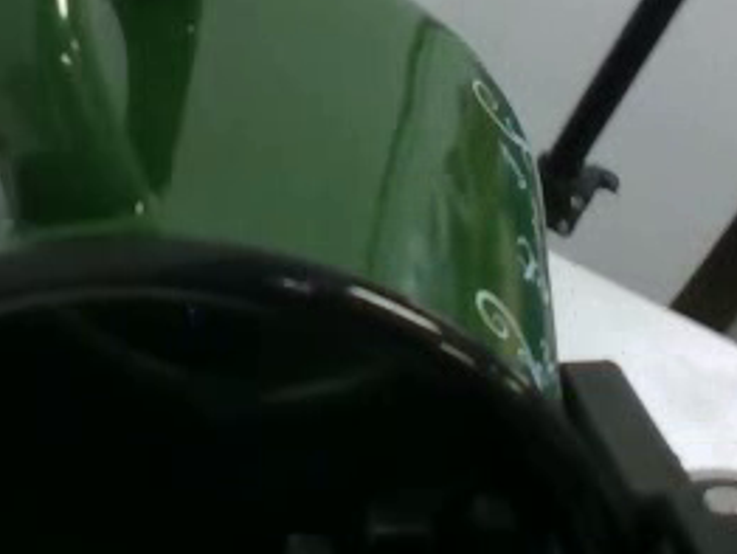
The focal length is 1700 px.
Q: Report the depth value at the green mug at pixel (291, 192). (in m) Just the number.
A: 0.151
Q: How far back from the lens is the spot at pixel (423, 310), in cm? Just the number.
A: 14.6
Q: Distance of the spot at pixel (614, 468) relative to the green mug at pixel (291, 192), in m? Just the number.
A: 0.043
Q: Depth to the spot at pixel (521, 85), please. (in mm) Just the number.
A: 1110
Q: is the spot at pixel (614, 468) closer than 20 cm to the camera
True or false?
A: True.
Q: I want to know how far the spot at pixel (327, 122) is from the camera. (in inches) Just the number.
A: 6.4
